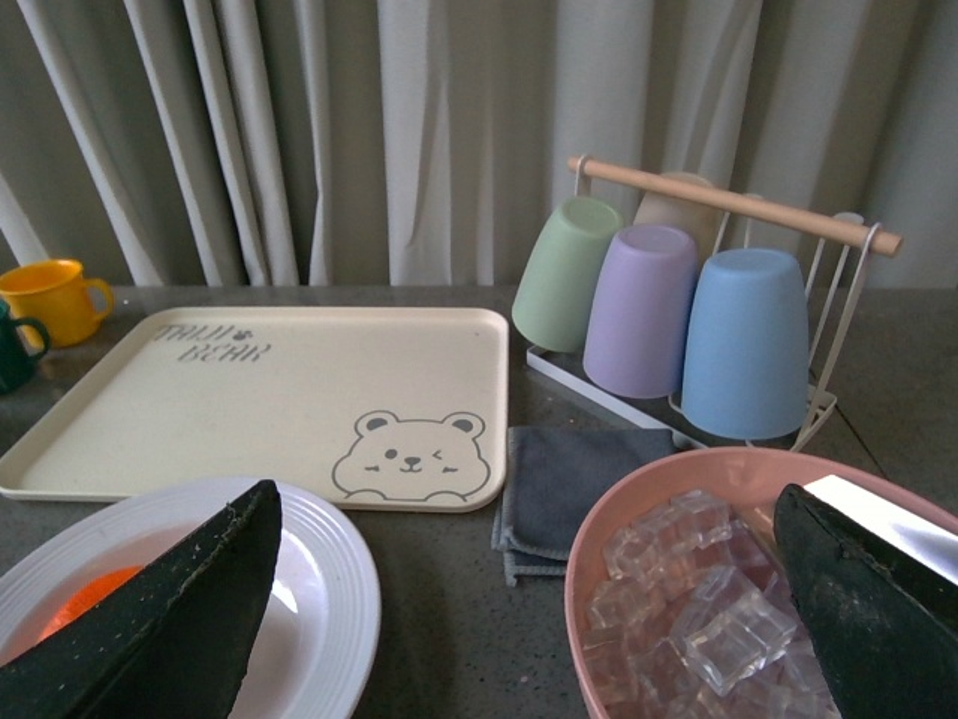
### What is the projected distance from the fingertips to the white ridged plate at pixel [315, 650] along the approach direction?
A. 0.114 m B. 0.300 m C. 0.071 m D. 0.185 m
A

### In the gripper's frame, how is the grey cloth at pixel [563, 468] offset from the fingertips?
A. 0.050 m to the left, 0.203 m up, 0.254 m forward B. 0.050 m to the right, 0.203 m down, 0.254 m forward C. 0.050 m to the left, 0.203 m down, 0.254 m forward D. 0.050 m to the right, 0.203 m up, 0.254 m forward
B

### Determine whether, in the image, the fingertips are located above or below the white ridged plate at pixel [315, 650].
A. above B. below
A

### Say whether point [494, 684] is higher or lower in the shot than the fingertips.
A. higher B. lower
B

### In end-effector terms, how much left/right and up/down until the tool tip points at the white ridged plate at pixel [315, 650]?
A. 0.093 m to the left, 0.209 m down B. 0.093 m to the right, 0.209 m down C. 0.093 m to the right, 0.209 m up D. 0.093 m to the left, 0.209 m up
A

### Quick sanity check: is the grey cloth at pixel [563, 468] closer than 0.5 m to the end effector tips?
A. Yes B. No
A

